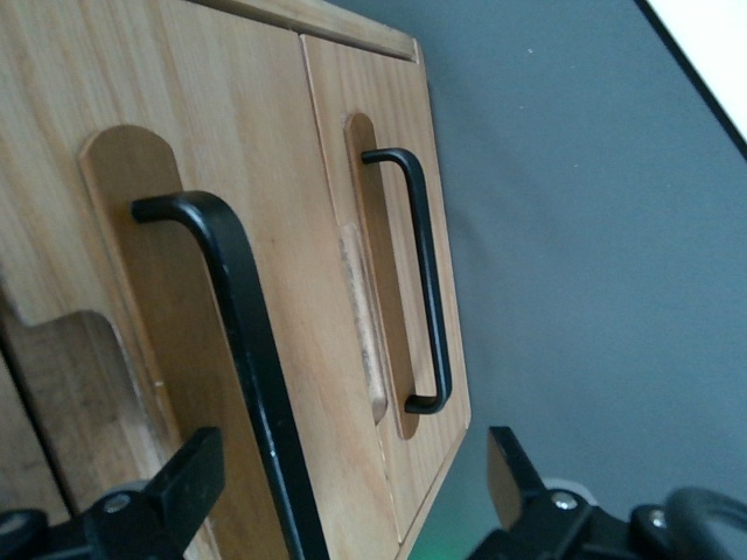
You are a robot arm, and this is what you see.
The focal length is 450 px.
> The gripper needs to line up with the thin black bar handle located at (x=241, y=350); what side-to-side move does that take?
left by 30 millimeters
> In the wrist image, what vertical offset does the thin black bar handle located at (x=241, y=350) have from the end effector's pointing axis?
up by 36 millimeters
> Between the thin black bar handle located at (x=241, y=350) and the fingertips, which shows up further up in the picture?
the thin black bar handle located at (x=241, y=350)
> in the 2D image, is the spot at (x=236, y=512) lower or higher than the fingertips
lower
